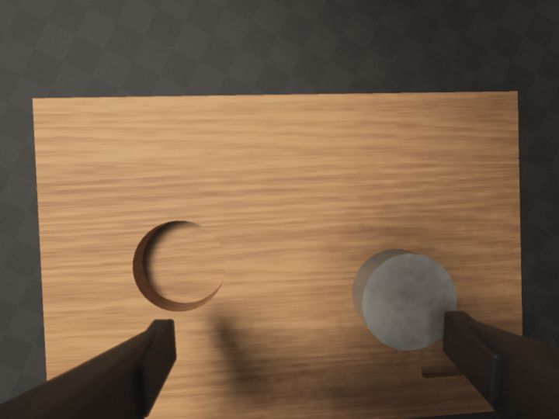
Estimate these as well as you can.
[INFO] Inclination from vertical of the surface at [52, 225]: 90 deg
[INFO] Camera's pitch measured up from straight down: 4 deg
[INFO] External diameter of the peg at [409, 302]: 4 centimeters
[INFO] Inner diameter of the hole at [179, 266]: 4 centimeters
